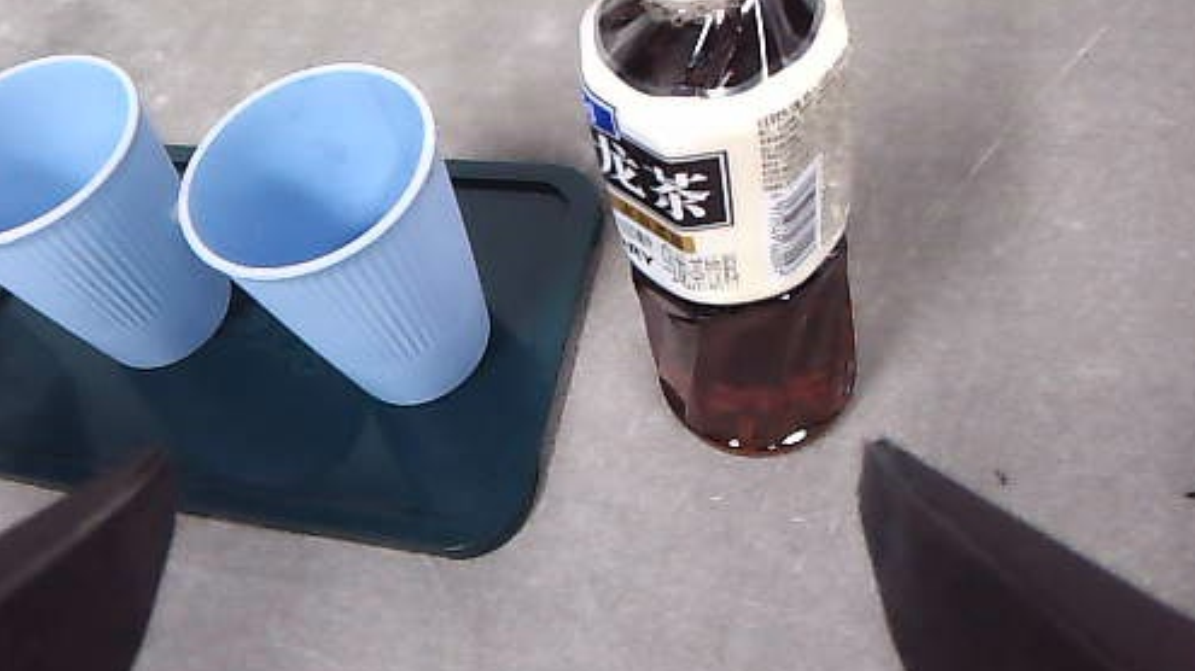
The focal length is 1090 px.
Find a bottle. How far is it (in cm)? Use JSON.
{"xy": [715, 47], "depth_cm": 22.6}
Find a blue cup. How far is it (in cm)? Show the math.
Position in the image: (44, 179)
Opposite edges: (26, 300), (145, 115)
Apparent span = √((145 − 26)² + (300 − 115)²) = 220 px
Physical span ≈ 7.5 cm
Depth = focal length × physical span / apparent span = 1090 × 7.5 / 220 = 37.2 cm
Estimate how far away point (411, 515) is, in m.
0.369
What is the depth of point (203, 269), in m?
0.419
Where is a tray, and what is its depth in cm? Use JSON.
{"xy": [274, 440], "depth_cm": 40.0}
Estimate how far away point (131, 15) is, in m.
0.577
